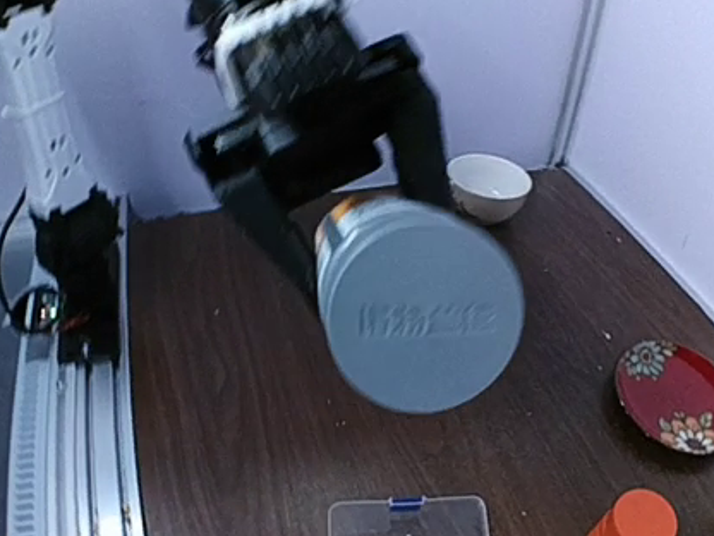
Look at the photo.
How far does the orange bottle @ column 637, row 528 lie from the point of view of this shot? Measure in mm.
Approximately 355 millimetres.
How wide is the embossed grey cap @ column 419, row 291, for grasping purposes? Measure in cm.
Approximately 5.3 centimetres.
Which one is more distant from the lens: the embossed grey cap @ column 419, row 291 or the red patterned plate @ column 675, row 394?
The red patterned plate.
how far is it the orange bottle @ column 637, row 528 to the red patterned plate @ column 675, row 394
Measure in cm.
Approximately 27.1 centimetres.
